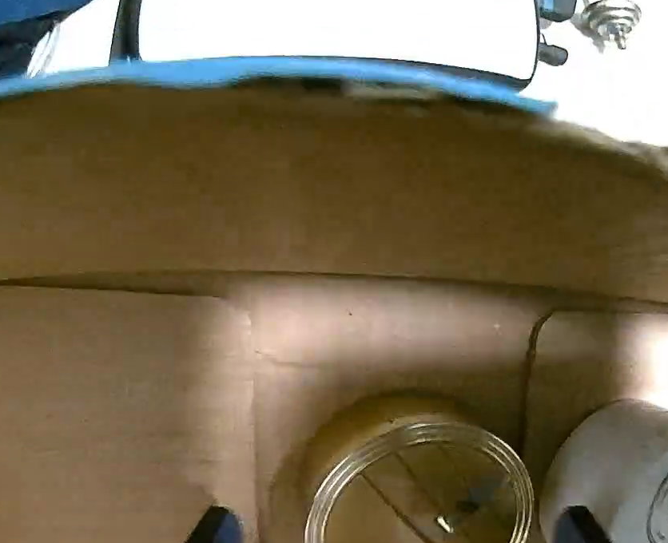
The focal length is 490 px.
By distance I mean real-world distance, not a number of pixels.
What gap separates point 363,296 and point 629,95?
1131 millimetres

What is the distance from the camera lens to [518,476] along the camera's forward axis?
11.6 centimetres

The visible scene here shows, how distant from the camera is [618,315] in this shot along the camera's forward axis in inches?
5.69

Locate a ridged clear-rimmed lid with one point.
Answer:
(419, 522)

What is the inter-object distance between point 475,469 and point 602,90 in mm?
1096

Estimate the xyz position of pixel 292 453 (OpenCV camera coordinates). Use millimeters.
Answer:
(-13, 53, 136)

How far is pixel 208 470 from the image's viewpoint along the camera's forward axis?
0.437 feet

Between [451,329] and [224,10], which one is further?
[224,10]

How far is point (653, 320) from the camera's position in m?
0.146

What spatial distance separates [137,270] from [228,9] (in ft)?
1.433

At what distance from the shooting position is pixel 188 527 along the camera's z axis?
13.2 cm

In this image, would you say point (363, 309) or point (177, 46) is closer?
point (363, 309)

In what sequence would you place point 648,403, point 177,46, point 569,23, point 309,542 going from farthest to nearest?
point 569,23, point 177,46, point 648,403, point 309,542

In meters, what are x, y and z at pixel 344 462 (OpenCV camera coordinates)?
(0.002, 0.046, 0.112)

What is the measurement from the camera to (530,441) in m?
0.142

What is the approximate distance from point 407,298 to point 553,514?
0.081 metres

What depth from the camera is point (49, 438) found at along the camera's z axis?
128mm

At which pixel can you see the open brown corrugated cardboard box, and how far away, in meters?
[88, 395], 0.129 meters

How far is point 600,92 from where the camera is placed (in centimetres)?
93.5
